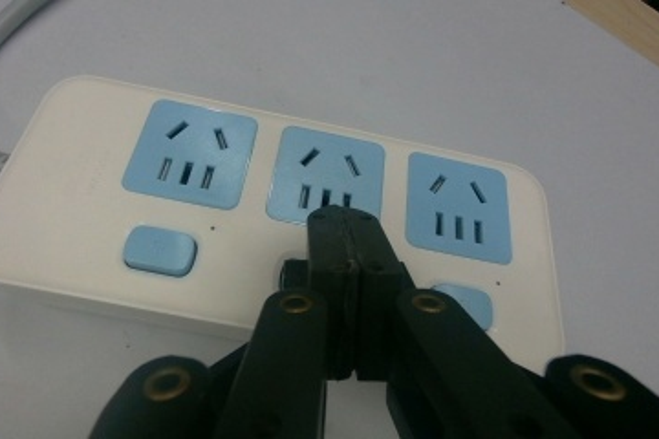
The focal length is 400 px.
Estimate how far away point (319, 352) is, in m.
0.060
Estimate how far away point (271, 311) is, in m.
0.069
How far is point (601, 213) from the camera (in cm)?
16.9
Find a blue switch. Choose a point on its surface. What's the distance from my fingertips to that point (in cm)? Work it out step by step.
Where the fingertips would meet: pixel (334, 242), depth: about 11.2 cm
Blue switch: pixel (160, 251), depth: about 10.5 cm
Ahead = object depth - fingertip depth = 10.5 - 11.2 = -0.7 cm
Right of the fingertips: about -4.7 cm
Down from the fingertips: about 0.2 cm
Total distance = sqrt(ahead^2 + right^2 + down^2) = sqrt((-0.7)^2 + (-4.7)^2 + 0.2^2) = 4.8 cm
